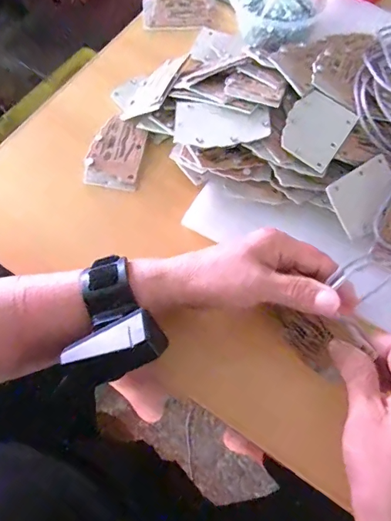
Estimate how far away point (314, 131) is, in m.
0.362
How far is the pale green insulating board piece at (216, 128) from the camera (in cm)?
35.5
